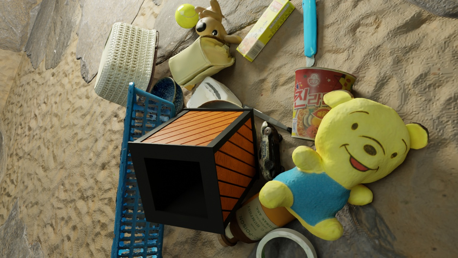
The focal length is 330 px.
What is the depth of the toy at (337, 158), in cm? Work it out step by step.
Endpoints: (387, 105), (304, 227)
True span ≈ 21.0 cm
Span in pixels = √((387 − 304)² + (227 − 105)²) = 148 px
Distance = focal length × true span / span in pixels = 330 × 21.0 / 148 = 46.8 cm
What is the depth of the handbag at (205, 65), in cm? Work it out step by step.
Endpoints: (173, 78), (227, 45)
True span ≈ 14.8 cm
Span in pixels = √((227 − 173)² + (78 − 45)²) = 63 px
Distance = focal length × true span / span in pixels = 330 × 14.8 / 63 = 77.5 cm
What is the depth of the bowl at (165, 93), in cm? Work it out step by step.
Endpoints: (155, 83), (183, 106)
True span ≈ 9.5 cm
Span in pixels = √((183 − 155)² + (106 − 83)²) = 36 px
Distance = focal length × true span / span in pixels = 330 × 9.5 / 36 = 87.1 cm
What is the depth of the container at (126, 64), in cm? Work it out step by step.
Endpoints: (137, 26), (119, 105)
True span ≈ 23.1 cm
Span in pixels = √((137 − 119)² + (105 − 26)²) = 81 px
Distance = focal length × true span / span in pixels = 330 × 23.1 / 81 = 94.1 cm
